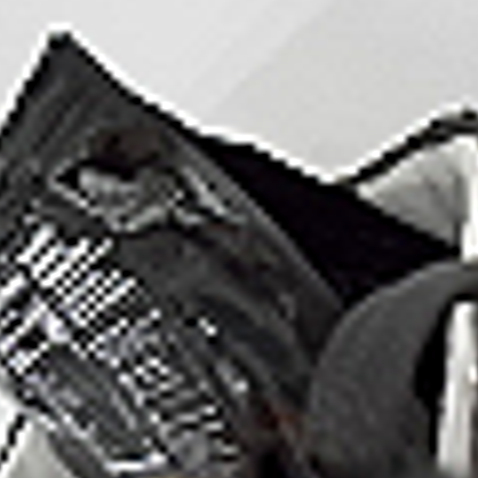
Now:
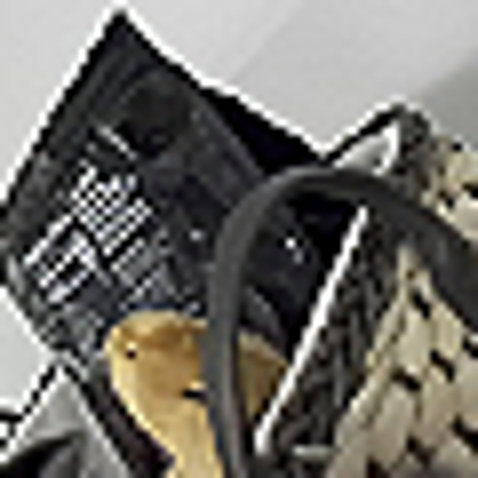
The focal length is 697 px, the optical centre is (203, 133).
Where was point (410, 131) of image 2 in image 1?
moved
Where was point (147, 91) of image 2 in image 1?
moved
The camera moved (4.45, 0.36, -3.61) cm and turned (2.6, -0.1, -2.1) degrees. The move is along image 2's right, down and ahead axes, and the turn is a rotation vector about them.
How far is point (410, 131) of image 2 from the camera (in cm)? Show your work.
In image 1: it moved, so can't triangulate
Estimated depth ≈ 26.9 cm
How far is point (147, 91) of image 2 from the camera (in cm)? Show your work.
In image 1: it moved, so can't triangulate
Estimated depth ≈ 27.8 cm
